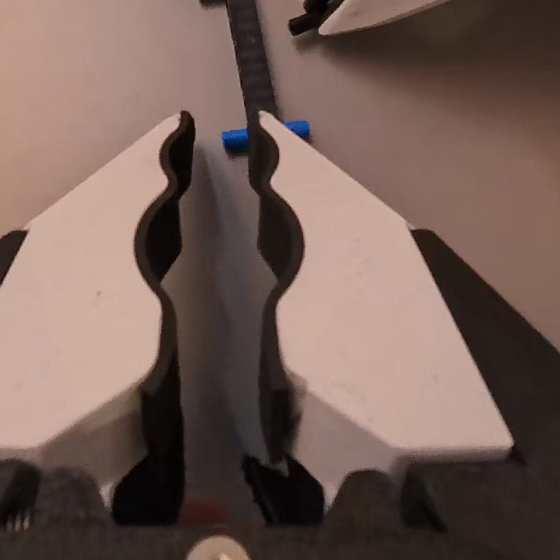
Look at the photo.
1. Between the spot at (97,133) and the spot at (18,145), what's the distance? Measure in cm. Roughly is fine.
2 cm
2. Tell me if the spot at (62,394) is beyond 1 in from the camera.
yes
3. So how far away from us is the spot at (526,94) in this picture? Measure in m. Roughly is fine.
0.17 m
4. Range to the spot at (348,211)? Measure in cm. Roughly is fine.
10 cm
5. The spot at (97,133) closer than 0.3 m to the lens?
yes
